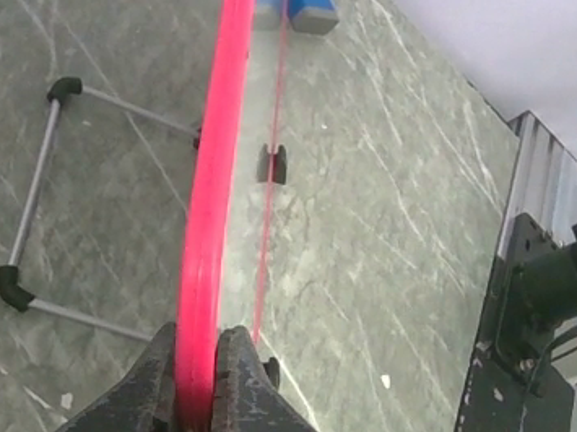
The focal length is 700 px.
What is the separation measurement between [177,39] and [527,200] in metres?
0.433

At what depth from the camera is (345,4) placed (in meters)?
0.716

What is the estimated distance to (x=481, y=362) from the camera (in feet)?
1.933

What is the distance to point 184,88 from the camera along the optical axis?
20.08 inches

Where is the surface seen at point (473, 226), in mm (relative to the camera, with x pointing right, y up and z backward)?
(174, -11, -680)

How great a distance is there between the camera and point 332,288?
514mm

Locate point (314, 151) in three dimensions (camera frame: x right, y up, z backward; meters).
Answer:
(0.020, 0.051, -0.574)

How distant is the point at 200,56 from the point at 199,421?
463 millimetres

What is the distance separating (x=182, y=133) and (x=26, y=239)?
0.149 metres

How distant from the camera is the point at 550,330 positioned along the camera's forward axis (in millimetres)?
648

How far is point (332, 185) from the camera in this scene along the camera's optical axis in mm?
568

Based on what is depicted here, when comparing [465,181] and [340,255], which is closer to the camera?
[340,255]

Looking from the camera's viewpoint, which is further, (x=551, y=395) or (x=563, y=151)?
(x=563, y=151)

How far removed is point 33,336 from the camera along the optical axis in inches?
13.86

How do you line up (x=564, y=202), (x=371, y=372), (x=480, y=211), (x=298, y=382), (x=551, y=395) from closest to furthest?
(x=298, y=382)
(x=371, y=372)
(x=551, y=395)
(x=480, y=211)
(x=564, y=202)

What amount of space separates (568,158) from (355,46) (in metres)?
0.356

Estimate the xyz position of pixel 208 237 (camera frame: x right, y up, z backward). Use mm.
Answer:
(-12, -3, -108)

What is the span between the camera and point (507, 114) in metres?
0.886

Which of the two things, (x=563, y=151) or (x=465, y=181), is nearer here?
(x=465, y=181)

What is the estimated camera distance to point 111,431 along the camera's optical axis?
8.6 cm

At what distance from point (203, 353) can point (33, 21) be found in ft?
1.315

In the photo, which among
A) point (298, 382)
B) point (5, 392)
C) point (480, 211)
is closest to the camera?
point (5, 392)

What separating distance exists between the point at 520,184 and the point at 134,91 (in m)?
0.468
